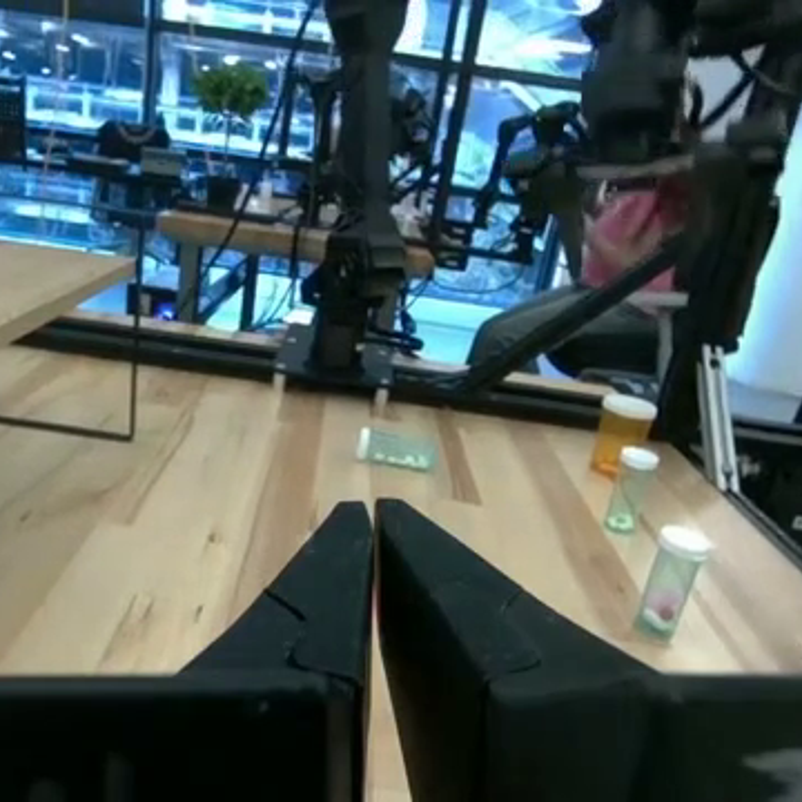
Exercise: find the lateral displacement from the fingertips to the white cap located at (685, 542). (in inches)
=> 8.0 inches right.
Would the white cap located at (685, 542) remain out ahead of the end effector after it moves 20 inches forward? Write 1 for yes and 0 for no.
=> 0
In the wrist image, what vertical offset does the white cap located at (685, 542) have from the end effector's pointing axis in inches?
=> 6.1 inches down.
